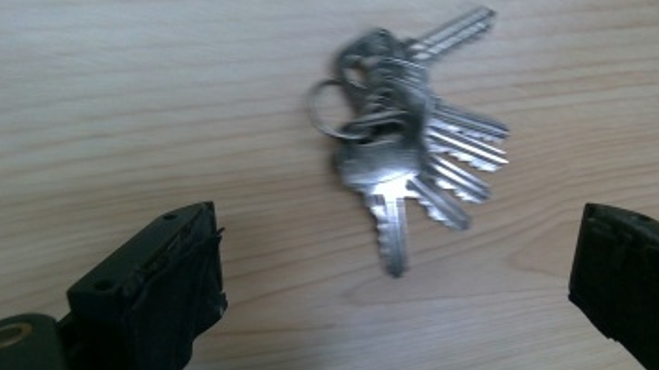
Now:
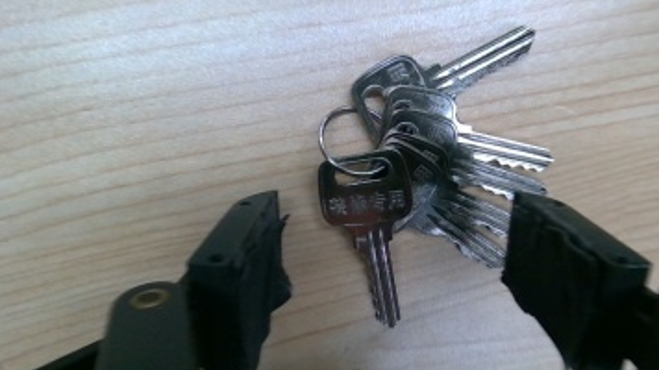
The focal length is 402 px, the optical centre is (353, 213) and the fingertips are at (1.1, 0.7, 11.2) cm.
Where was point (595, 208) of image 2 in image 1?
[540, 180]
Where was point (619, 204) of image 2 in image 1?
[560, 177]
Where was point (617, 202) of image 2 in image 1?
[558, 176]
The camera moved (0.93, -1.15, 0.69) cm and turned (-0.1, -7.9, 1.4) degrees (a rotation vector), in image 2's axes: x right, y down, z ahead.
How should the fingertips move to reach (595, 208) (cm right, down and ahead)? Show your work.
Match in image 1: (540, 180)
Lens distortion: small
Corrected for the turn = (540, 180) rotated by (0.1, 7.9, -1.4) degrees = (612, 171)
Shift in y = 171 - 208 = -37 px
Pixels from centre = 171 - 213 = -42 px
Depth = (focal length · move down - pixels from centre · move ahead) / shift = (402 · (-1.15) - (-42) · 0.69) / (-37) = (-462.3 - (-28.98)) / (-37) = -433.32 / (-37) = 11.7 cm
Right of the camera = (x - centre x) · depth / focal length = (595 - 353) · 11.7 / 402 = 7.0 cm
Down from the camera = (y - centre y) · depth / focal length = (208 - 213) · 11.7 / 402 = -0.1 cm
Offset = (right, down, depth) - fingertips = (7.0, -0.1, 11.7) - (1.1, 0.7, 11.2) = (5.9, -0.8, 0.5) cm
Between the fingers? no
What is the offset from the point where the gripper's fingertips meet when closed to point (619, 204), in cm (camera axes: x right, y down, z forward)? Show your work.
Match in image 1: (560, 177)
Lens distortion: small
Corrected for the turn = (560, 177) rotated by (0.1, 7.9, -1.4) degrees = (635, 167)
Shift in y = 167 - 204 = -37 px
Pixels from centre = 167 - 213 = -46 px
Depth = (focal length · move down - pixels from centre · move ahead) / shift = (402 · (-1.15) - (-46) · 0.69) / (-37) = (-462.3 - (-31.74)) / (-37) = -430.56 / (-37) = 11.6 cm
Right of the camera = (x - centre x) · depth / focal length = (619 - 353) · 11.6 / 402 = 7.7 cm
Down from the camera = (y - centre y) · depth / focal length = (204 - 213) · 11.6 / 402 = -0.3 cm
Offset = (right, down, depth) - fingertips = (7.7, -0.3, 11.6) - (1.1, 0.7, 11.2) = (6.6, -1.0, 0.4) cm
Between the fingers? no
